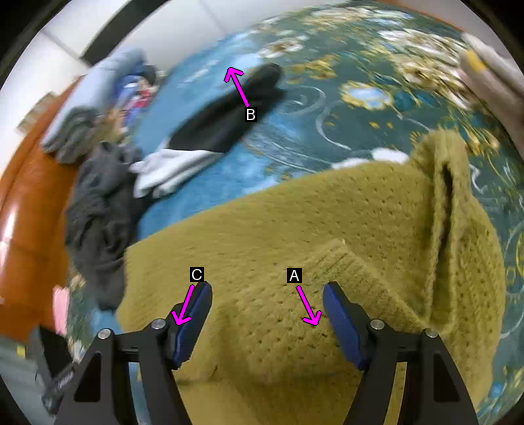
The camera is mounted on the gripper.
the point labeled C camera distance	3.0 inches
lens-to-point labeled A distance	4.2 inches
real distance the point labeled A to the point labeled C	3.0 inches
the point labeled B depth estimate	17.8 inches
